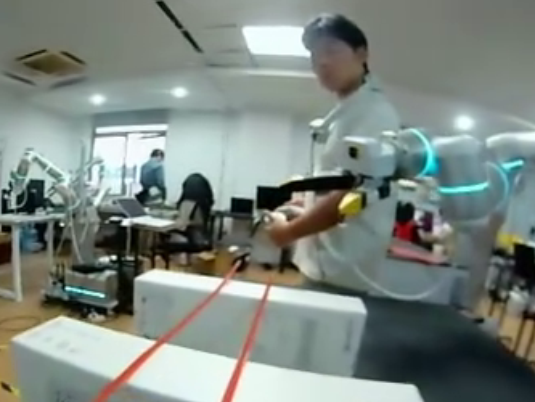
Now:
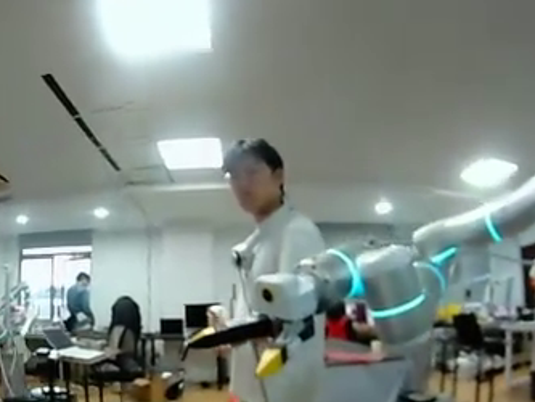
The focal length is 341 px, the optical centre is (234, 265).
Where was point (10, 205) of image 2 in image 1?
[86, 85]
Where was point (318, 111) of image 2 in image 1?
[408, 15]
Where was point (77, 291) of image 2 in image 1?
[152, 167]
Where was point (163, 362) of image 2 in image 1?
[230, 238]
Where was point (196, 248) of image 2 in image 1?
[274, 131]
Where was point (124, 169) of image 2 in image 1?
[206, 51]
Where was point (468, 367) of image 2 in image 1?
[518, 303]
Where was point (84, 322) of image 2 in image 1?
[156, 196]
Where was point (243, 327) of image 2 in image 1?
[328, 178]
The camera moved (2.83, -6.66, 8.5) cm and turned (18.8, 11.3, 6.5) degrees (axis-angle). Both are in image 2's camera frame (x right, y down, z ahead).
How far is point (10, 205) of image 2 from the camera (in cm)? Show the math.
Same point in image 1: (86, 85)
Lens distortion: too large to triangulate
Depth ≈ 377.2 cm
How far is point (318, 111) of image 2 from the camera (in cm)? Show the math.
Same point in image 1: (408, 15)
Lens distortion: too large to triangulate
Depth ≈ 259.7 cm
